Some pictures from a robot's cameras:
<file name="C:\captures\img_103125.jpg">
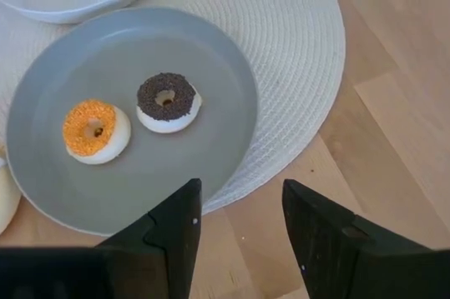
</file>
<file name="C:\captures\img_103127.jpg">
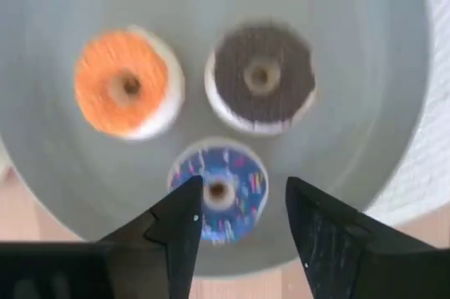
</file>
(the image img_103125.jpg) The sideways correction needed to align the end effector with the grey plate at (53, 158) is 144 mm left.
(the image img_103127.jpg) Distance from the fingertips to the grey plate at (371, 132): 74 mm.
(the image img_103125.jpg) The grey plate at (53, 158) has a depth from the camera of 212 mm.
